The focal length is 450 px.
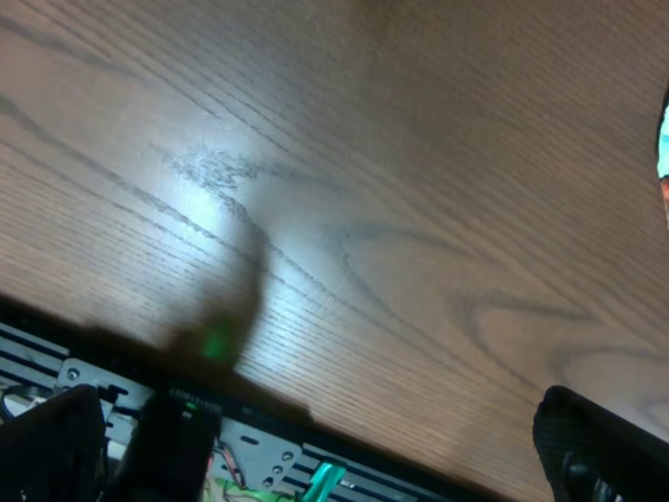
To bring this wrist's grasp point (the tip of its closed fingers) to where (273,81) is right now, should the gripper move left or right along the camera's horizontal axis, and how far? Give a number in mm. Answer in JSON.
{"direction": "left", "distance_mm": 32}

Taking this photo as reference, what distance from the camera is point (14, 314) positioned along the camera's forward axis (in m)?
0.331

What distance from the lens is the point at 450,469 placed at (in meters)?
0.431

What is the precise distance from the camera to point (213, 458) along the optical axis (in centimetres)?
36.2

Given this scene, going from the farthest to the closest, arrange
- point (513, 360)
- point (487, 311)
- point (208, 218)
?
point (513, 360)
point (487, 311)
point (208, 218)

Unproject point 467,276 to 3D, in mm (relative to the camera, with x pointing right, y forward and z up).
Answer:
(97, 335, -19)

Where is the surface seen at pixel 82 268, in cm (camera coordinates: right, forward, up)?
(-18.4, 32.2, -1.3)

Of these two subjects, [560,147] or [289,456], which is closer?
[560,147]

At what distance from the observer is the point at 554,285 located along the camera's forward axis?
1.117 feet

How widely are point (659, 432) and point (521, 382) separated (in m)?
0.149

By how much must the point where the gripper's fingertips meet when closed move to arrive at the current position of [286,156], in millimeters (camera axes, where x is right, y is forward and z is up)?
(-26, 195, 94)

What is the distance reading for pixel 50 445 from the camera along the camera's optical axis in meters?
0.076

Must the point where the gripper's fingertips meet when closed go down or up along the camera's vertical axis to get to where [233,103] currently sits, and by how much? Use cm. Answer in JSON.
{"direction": "up", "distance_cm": 12.4}

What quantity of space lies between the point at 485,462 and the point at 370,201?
28.7 cm

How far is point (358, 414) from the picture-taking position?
0.395 m

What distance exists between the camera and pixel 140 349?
14.06 inches

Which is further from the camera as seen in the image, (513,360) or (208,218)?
(513,360)

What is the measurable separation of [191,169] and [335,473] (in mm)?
284

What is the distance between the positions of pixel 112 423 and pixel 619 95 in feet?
1.409

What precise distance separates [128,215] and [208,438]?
0.176 meters

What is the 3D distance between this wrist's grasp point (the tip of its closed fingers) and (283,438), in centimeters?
30.2

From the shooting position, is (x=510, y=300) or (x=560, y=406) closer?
(x=560, y=406)

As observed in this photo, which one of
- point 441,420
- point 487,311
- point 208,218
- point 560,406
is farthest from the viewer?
point 441,420

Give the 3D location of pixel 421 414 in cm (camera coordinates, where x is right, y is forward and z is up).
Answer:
(7.6, 39.8, -14.3)

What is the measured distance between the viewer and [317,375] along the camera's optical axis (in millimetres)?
374

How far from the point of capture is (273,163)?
0.292 metres

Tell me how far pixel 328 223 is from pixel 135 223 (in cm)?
13.3
